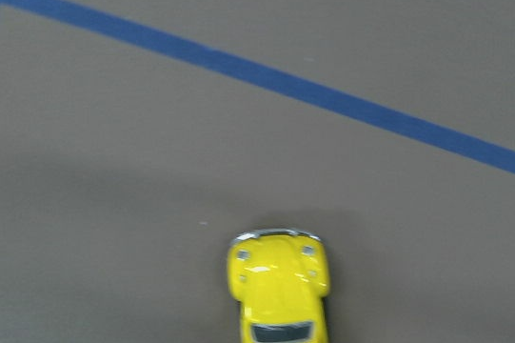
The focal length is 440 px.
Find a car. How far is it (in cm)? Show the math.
Location: (278, 277)
Edge pixels: (240, 327), (324, 322)
Apparent size = √((324 − 240)² + (327 − 322)²) = 84 px
Actual size ≈ 4.0 cm
Distance from the camera = focal length × actual size ÷ apparent size = 440 × 4.0 ÷ 84 = 21.0 cm
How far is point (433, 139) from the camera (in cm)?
21.2
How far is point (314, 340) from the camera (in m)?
0.20
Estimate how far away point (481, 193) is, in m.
0.22
